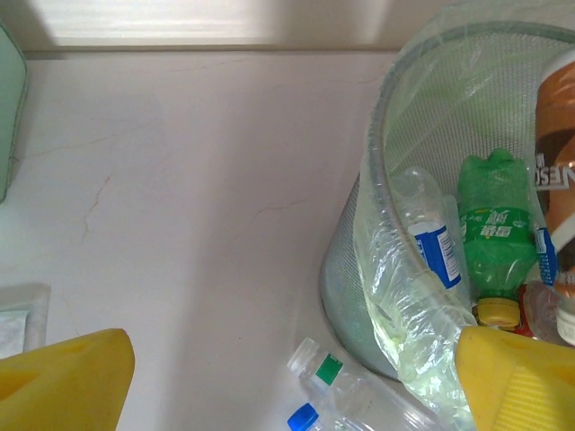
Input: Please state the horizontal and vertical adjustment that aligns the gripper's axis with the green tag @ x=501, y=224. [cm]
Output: To line the gripper up with the green tag @ x=501, y=224 in its own frame, it should move 17.7 cm right and 6.3 cm down.
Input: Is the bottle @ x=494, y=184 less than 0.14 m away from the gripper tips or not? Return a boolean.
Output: False
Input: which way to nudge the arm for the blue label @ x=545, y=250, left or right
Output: I'd say right.
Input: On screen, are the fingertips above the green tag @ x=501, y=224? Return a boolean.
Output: False.
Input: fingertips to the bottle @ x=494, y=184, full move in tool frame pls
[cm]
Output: Using the gripper's own axes, the move from the fingertips to the bottle @ x=494, y=184 is 18.5 cm right, 4.2 cm down and 23.3 cm forward.
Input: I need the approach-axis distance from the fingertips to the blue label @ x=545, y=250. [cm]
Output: 16.6 cm ahead.
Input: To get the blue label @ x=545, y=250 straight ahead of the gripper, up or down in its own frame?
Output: For pointing at the blue label @ x=545, y=250, the required vertical shift in the gripper frame is down.
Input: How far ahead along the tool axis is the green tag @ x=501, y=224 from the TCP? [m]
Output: 0.195 m in the pointing direction.
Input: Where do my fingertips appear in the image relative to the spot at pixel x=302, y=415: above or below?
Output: In the image, the fingertips are above the spot at pixel x=302, y=415.
